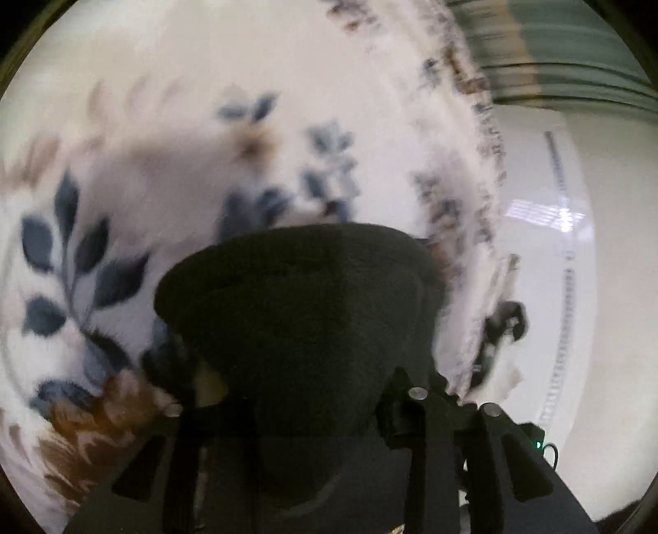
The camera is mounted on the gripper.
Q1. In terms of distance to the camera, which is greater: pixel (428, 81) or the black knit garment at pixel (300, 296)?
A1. Pixel (428, 81)

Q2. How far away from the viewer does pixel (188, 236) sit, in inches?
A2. 3.7 inches

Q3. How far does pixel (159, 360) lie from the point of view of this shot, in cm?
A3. 8.7 centimeters

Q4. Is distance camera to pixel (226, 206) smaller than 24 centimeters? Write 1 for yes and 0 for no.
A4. 1

